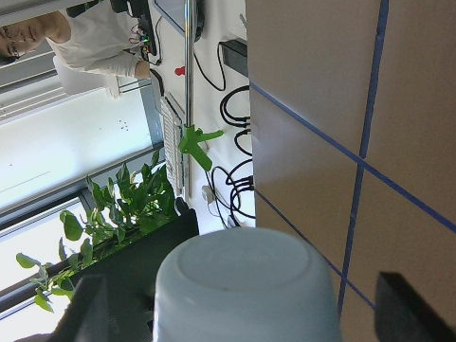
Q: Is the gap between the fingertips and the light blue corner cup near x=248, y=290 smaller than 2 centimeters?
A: No
